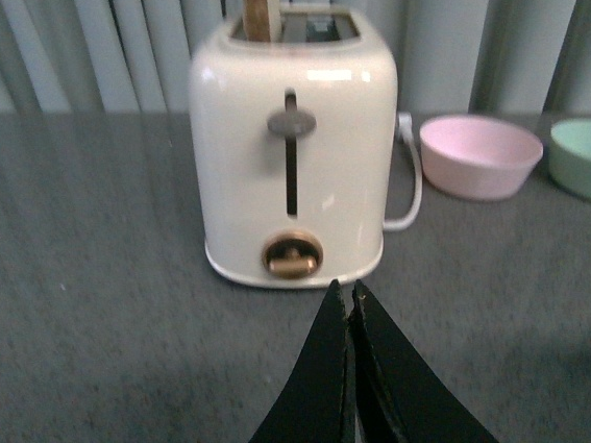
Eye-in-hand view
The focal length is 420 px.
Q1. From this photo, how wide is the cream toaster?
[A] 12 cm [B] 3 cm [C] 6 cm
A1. [A]

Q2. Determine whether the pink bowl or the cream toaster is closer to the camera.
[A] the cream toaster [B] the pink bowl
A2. [A]

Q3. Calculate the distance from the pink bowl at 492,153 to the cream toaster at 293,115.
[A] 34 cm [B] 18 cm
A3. [A]

